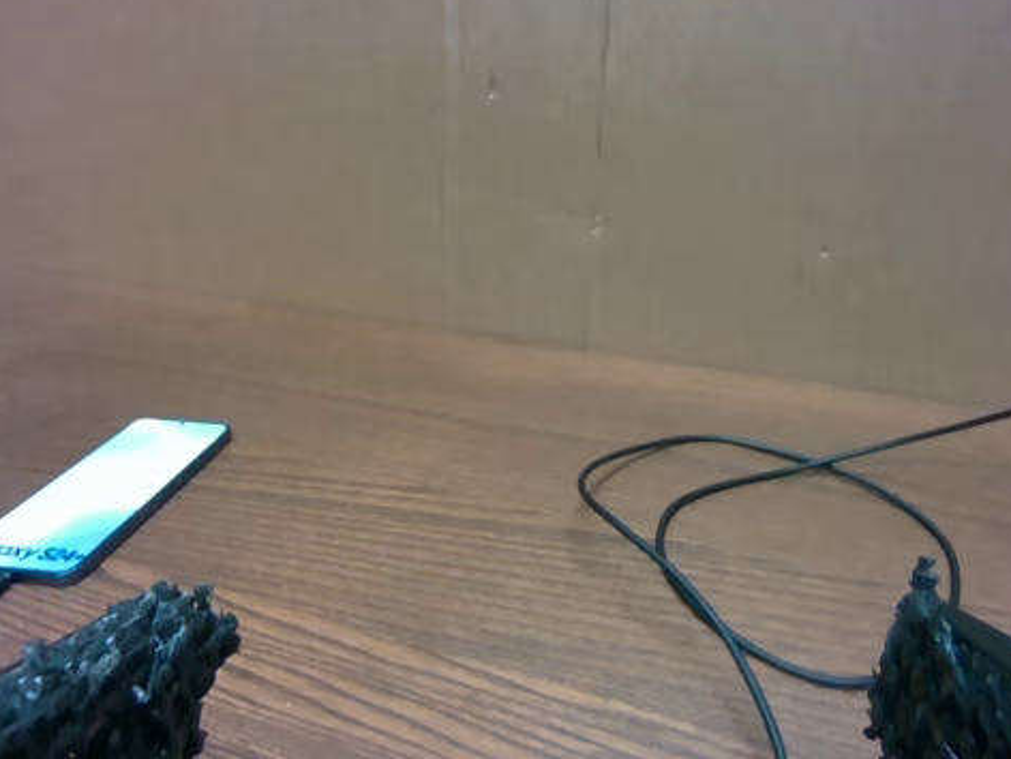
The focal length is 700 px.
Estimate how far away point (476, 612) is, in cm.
35.3
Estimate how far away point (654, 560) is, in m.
0.394
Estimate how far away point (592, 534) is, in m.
0.412
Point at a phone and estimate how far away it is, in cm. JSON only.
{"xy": [73, 522], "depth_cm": 39.4}
